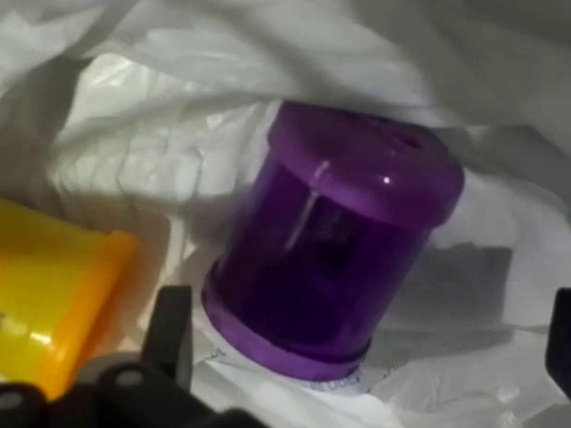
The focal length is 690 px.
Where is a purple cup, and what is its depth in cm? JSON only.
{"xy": [359, 179], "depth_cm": 14.1}
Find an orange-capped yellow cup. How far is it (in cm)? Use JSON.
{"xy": [12, 285], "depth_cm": 16.0}
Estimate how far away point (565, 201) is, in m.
0.189
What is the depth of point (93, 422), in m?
0.111
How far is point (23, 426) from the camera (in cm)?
10.2
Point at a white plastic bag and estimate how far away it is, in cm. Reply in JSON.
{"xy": [561, 17], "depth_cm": 9.1}
